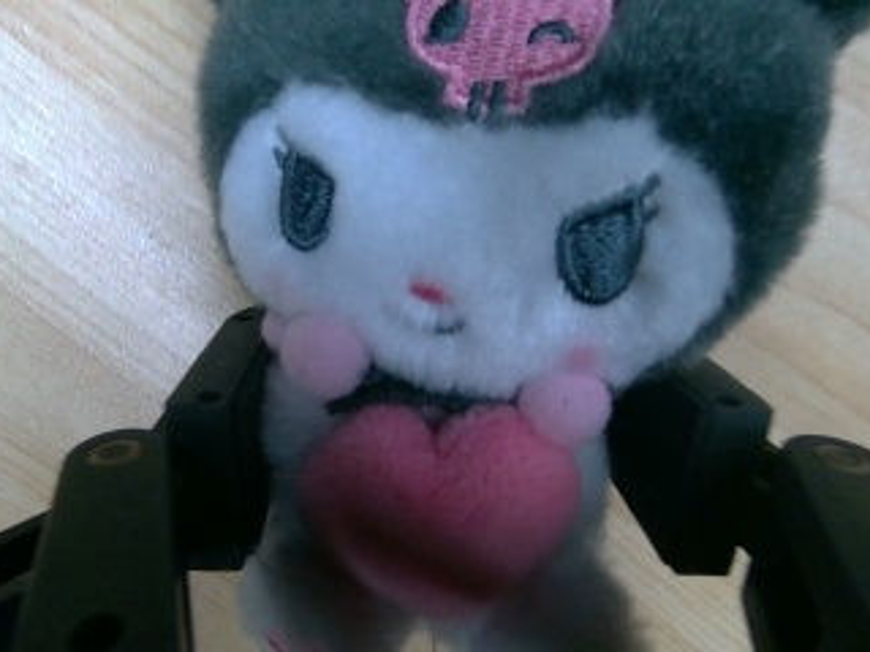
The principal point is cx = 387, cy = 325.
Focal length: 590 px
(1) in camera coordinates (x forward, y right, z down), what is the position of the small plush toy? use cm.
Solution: 6.5, 1.4, -1.6
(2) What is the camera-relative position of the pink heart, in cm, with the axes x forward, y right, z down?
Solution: 7.0, 0.6, 2.2
